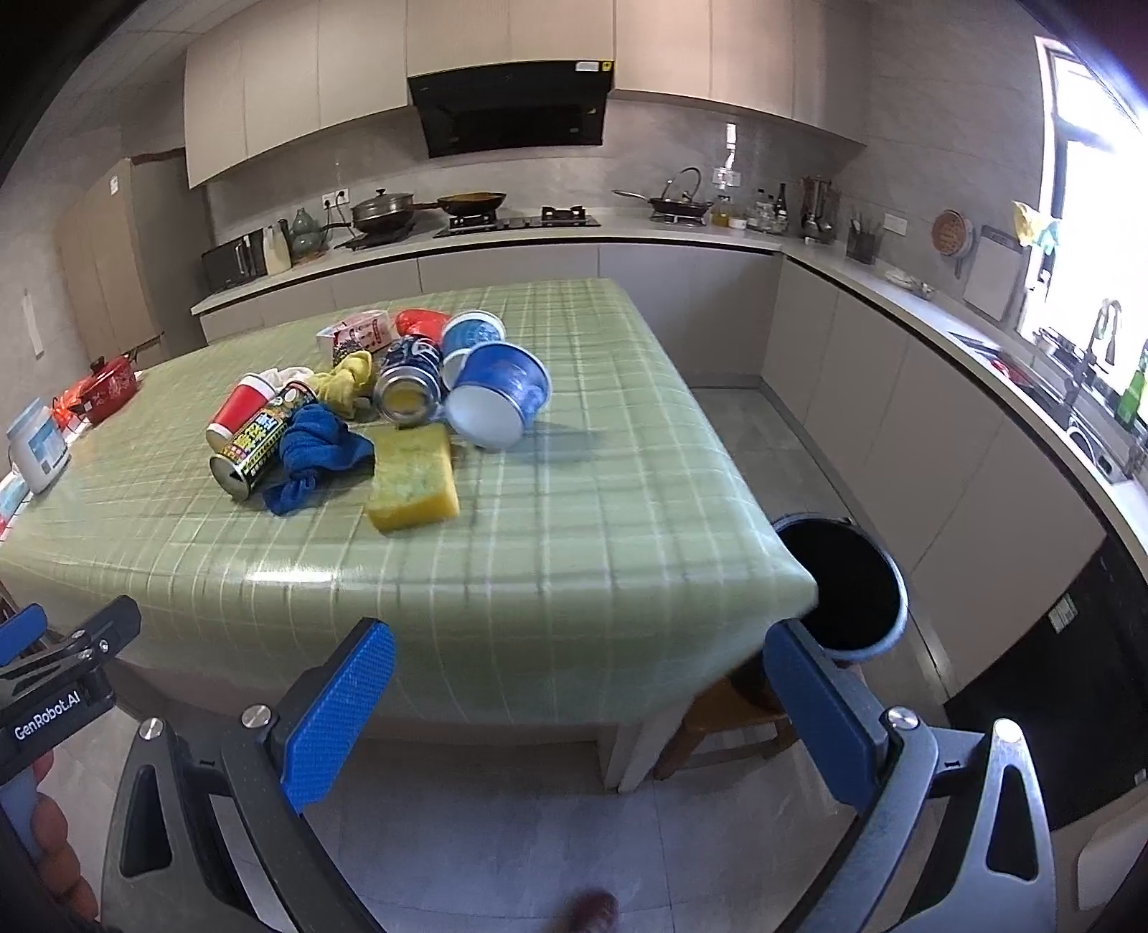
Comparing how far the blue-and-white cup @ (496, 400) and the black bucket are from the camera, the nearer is the blue-and-white cup.
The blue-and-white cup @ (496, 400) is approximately 3 inches in width.
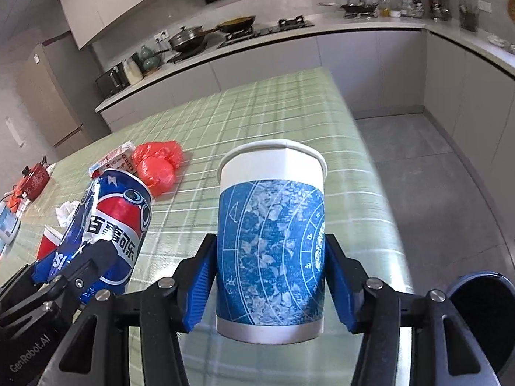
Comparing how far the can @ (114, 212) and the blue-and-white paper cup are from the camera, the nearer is the blue-and-white paper cup.
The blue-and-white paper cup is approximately 2 inches in width.
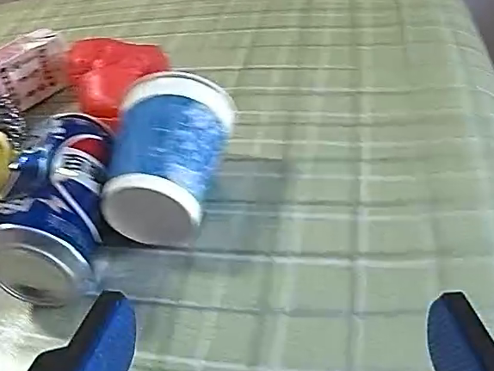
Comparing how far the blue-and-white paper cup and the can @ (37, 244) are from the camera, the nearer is the can.
